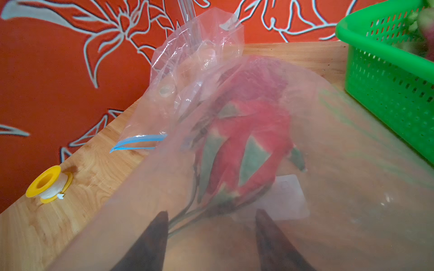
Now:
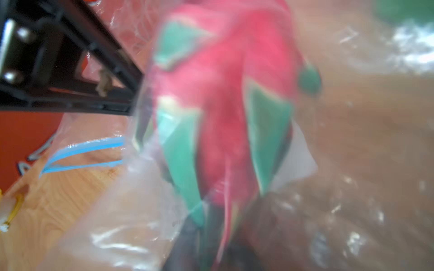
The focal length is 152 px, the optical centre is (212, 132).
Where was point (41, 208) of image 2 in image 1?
[95, 184]
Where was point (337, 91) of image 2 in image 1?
[318, 134]
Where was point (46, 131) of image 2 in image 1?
[87, 124]
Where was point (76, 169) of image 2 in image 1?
[122, 159]
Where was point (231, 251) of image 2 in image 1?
moved
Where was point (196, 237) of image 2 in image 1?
moved
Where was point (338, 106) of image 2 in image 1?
[317, 144]
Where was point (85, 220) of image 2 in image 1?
[138, 195]
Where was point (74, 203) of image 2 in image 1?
[125, 184]
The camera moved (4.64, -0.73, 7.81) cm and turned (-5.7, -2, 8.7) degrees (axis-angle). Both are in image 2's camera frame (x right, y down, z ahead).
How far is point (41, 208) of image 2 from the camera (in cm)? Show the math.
Match in image 1: (95, 184)
Lens distortion: small, but non-square pixels can throw off triangulation
Depth by eye ≈ 20.7 cm
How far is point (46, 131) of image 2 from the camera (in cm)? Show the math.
Match in image 1: (87, 124)
Lens distortion: small
Without the rotation = (87, 124) rotated by (5.7, 2, -8.7) degrees = (94, 127)
Parallax in x = 94 − 46 = 48 px
Pixels from centre = 94 − 212 = -118 px
Depth = (focal length × move right − pixels from centre × move ahead) ÷ parallax = (152 × 4.64 − (-118) × 7.81) ÷ 48 = (705.28 − (-921.58)) ÷ 48 = 1626.86 ÷ 48 = 33.9 cm
